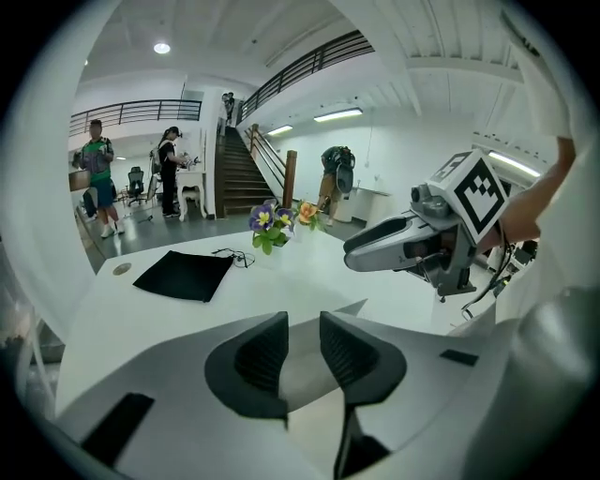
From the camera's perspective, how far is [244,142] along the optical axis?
3.89 m

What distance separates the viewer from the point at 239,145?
3.64 m

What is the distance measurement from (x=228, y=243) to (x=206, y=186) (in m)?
2.09

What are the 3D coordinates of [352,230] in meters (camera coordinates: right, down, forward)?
(0.930, -0.204, 2.488)

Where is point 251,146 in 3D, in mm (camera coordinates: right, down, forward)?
(-1449, -2750, 3543)

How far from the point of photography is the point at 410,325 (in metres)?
0.21

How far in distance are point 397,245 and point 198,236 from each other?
6.363ft

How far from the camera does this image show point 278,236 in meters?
0.25

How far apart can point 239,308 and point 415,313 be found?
0.35m

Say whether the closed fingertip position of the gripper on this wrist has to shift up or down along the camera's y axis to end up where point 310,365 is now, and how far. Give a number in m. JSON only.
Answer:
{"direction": "down", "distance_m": 0.103}

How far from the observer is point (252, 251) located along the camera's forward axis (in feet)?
1.27

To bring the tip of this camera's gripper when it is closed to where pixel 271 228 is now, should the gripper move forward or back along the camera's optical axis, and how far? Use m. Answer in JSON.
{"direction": "forward", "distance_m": 0.142}

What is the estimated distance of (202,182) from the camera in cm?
188.9

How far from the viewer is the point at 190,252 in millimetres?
328

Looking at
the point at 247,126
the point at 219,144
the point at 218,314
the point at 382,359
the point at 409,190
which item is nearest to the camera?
the point at 382,359

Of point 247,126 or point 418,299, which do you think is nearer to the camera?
point 418,299

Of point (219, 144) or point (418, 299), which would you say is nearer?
point (418, 299)

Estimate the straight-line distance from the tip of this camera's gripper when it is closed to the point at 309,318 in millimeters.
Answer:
127

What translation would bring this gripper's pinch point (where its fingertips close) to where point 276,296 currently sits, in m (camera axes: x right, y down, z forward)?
(-0.055, 0.049, 0.139)

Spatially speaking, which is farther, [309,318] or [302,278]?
[302,278]

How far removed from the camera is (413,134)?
1785mm

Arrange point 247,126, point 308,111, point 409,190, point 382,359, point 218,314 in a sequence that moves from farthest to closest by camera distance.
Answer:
point 247,126 > point 308,111 > point 409,190 > point 218,314 > point 382,359

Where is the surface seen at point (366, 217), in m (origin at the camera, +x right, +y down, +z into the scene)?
(1.344, -0.490, 2.796)

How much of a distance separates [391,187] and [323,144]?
2.00m

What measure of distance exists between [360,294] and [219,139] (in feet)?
8.20

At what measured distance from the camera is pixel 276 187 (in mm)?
3117

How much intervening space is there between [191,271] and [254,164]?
13.086ft
